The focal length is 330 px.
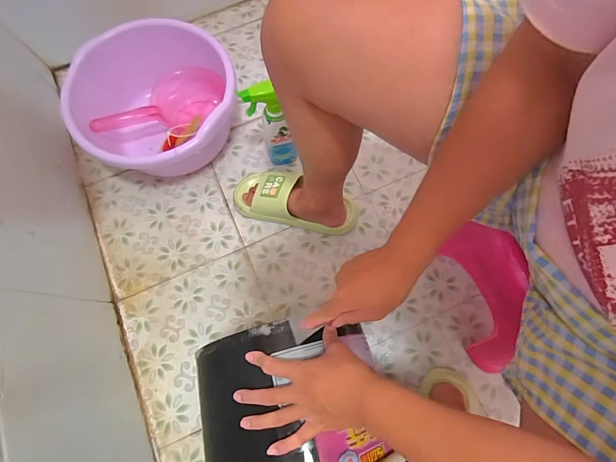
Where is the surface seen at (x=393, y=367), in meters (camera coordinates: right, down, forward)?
(0.168, 0.267, 0.652)

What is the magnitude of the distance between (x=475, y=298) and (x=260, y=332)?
0.48 metres

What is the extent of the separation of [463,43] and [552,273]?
0.22m

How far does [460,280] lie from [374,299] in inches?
16.83

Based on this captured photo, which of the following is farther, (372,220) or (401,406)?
(372,220)

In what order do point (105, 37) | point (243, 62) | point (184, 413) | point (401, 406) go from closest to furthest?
point (401, 406) < point (184, 413) < point (105, 37) < point (243, 62)

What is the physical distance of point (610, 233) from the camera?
0.673ft

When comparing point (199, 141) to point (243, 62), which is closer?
point (199, 141)

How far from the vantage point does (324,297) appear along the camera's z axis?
69.5cm

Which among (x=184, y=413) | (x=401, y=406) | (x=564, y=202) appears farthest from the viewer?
(x=184, y=413)

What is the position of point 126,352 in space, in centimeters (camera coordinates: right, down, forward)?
(-37.3, 24.9, 68.1)

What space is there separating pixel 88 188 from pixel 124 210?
121mm

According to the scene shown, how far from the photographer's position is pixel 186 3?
942 millimetres

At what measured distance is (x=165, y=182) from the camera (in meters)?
0.80

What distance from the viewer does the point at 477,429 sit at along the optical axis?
0.846 feet

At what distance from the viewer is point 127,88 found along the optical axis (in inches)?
30.97

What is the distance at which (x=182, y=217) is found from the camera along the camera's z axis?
30.41 inches

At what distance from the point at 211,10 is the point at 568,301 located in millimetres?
1110

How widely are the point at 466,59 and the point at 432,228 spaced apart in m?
0.16

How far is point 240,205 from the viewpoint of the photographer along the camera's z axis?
74.3cm

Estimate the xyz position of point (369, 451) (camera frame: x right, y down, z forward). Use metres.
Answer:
(0.071, 0.255, 0.384)

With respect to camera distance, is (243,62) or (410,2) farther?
(243,62)

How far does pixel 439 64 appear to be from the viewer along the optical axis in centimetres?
30.3
